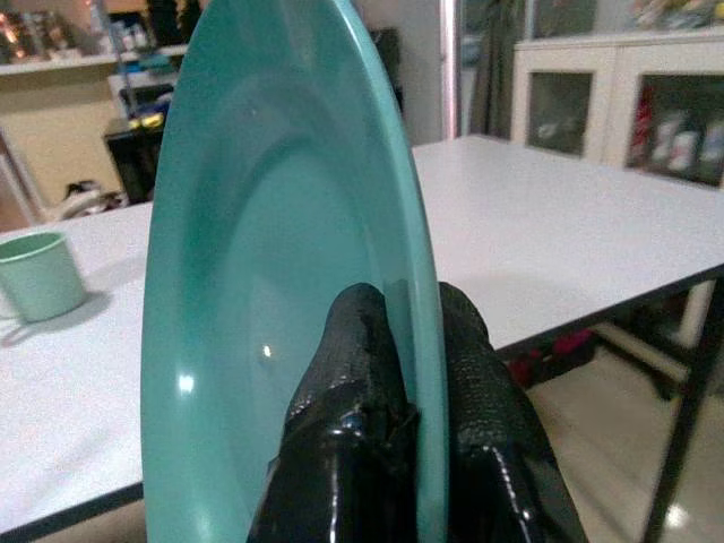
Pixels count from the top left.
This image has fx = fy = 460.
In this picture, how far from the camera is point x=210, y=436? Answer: 19.5 centimetres
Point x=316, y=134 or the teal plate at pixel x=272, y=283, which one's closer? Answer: point x=316, y=134
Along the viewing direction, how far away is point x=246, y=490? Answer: 17.7 centimetres
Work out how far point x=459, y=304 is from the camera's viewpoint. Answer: 8.2 centimetres
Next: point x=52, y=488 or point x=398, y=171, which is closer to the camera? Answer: point x=398, y=171
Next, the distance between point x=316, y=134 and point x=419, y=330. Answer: 7.3 centimetres
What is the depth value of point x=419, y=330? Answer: 6.2 centimetres
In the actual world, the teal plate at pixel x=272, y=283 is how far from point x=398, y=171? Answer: 10.1 centimetres
